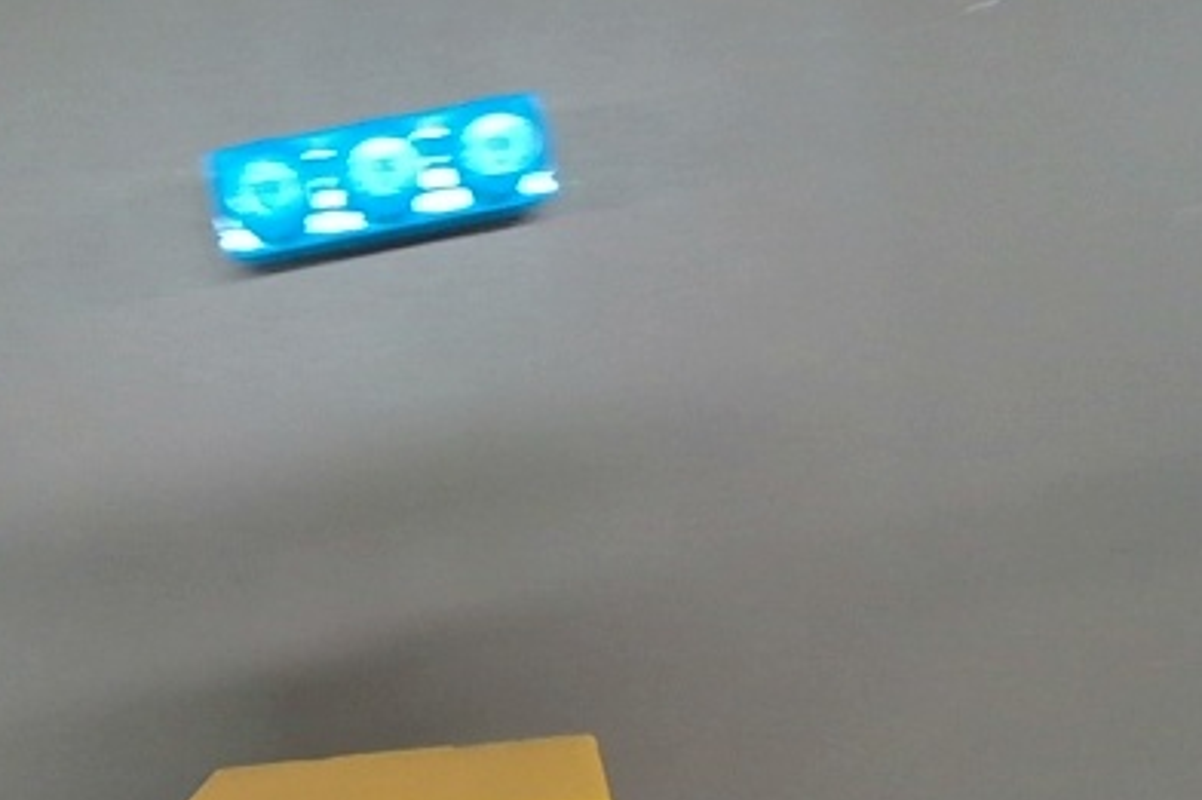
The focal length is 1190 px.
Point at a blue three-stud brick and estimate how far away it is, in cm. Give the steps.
Position in the image: (418, 173)
Edge pixels: (215, 212), (550, 149)
Size in the image = sqrt((550 - 215)^2 + (212 - 149)^2) = 341 px
Real size ≈ 9.3 cm
Distance = focal length * real size / size in the image = 1190 * 9.3 / 341 = 32.5 cm
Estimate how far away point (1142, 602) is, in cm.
40.9
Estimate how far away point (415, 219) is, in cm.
33.6
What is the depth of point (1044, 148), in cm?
39.1
